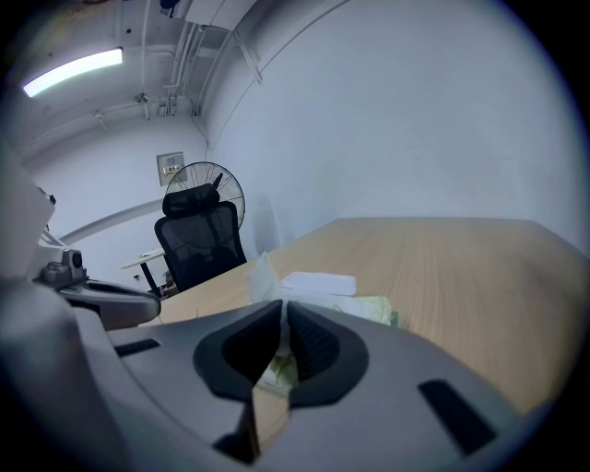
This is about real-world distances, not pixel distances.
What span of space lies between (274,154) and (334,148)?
0.523 m

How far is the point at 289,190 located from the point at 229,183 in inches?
20.27

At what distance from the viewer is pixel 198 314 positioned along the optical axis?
21.1 cm

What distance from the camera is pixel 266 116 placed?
0.913 metres

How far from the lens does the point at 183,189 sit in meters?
1.015

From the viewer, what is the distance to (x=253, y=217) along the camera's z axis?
1533 mm

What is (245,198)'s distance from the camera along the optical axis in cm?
153.9

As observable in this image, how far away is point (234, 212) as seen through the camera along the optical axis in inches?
34.58

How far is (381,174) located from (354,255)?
486mm

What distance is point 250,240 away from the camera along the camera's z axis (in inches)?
69.96

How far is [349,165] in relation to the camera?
0.644 m

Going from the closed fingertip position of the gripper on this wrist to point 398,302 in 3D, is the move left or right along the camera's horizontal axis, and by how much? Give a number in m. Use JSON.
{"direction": "right", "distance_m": 0.157}

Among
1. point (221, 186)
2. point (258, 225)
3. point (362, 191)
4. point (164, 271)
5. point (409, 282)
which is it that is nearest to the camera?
point (409, 282)

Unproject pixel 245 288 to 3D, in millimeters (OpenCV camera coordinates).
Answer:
(-97, 113, 280)

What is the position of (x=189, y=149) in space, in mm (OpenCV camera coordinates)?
(-1741, -1465, 1849)

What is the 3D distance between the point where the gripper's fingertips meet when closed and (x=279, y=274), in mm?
210

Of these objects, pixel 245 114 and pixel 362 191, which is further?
pixel 245 114

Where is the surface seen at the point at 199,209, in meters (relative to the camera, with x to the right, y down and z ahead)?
(-0.576, -0.160, 0.779)

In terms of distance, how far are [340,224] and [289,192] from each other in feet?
1.771

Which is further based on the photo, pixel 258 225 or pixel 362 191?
pixel 258 225

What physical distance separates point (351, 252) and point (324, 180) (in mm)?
577

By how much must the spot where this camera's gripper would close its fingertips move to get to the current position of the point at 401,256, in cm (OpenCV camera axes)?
(24.7, -0.6, 14.9)

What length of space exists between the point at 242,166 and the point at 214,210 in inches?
31.87

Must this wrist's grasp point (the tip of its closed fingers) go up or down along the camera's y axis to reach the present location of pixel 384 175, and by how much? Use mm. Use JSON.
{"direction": "up", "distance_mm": 328}

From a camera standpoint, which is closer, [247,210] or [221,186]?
[221,186]

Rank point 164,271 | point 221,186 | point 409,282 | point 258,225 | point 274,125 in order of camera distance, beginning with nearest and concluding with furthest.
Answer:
1. point 409,282
2. point 274,125
3. point 221,186
4. point 258,225
5. point 164,271

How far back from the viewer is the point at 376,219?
22.57 inches
